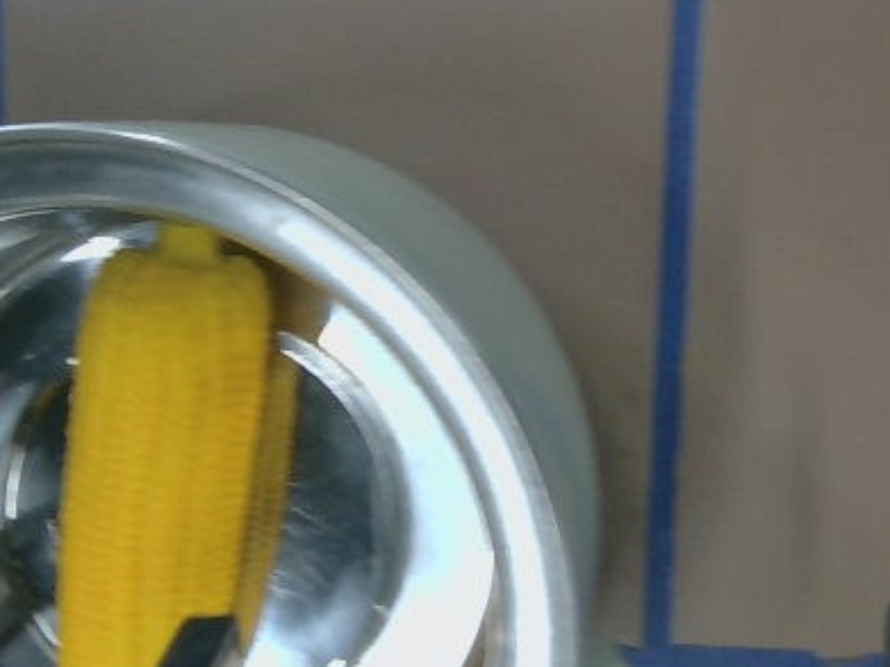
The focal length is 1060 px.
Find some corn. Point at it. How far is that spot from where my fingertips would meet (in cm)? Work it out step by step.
Where the fingertips would meet: pixel (556, 634), depth ~ 16.0 cm
Corn: pixel (183, 415), depth ~ 27.8 cm
Forward = object depth - fingertip depth = 27.8 - 16.0 = 11.8 cm
Right of the fingertips ~ -8.9 cm
Down from the fingertips ~ -1.5 cm
Straight-line distance = sqrt(forward**2 + right**2 + down**2) = sqrt(11.8**2 + (-8.9)**2 + (-1.5)**2) = 14.9 cm
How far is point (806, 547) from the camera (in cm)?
35.5
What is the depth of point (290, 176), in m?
0.23
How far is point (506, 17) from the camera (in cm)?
35.3
